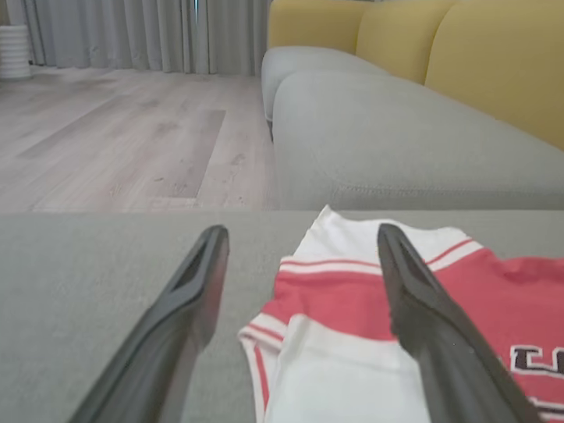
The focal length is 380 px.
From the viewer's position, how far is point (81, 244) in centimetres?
32.9

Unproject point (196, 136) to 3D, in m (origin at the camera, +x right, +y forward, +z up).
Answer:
(-0.393, 1.792, 0.347)

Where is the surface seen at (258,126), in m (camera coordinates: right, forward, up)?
(-0.121, 1.992, 0.441)

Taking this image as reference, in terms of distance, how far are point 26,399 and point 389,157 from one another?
1.827ft

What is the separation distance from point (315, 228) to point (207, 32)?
341.2 centimetres

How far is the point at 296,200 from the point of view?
0.676 m

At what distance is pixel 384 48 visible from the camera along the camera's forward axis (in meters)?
1.983

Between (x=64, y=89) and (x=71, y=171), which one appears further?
(x=64, y=89)

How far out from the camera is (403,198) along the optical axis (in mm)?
562

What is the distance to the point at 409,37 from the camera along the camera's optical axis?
5.498 ft

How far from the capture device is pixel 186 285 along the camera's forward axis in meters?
0.086

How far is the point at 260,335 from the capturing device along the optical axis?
0.750 feet

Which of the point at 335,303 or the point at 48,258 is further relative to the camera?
the point at 48,258

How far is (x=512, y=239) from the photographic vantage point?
13.81 inches

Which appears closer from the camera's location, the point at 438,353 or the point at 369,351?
the point at 438,353

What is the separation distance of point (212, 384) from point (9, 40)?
3198mm

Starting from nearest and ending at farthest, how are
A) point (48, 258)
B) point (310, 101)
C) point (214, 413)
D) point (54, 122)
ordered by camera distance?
point (214, 413), point (48, 258), point (310, 101), point (54, 122)

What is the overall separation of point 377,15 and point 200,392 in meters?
2.360

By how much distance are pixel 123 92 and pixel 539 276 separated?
107.50 inches

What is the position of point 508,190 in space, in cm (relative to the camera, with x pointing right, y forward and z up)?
(35.4, 58.0, 3.3)

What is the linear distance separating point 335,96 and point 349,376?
89.6 cm

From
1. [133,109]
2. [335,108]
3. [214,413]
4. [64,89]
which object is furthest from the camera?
[64,89]

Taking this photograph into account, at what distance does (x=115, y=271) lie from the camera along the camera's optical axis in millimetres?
291
